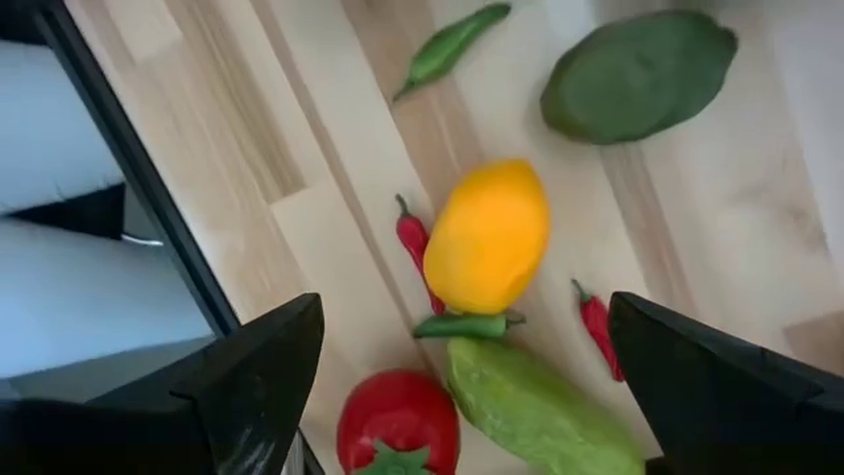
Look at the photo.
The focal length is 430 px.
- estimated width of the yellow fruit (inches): 1.9
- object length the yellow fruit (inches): 3.0
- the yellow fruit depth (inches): 7.3
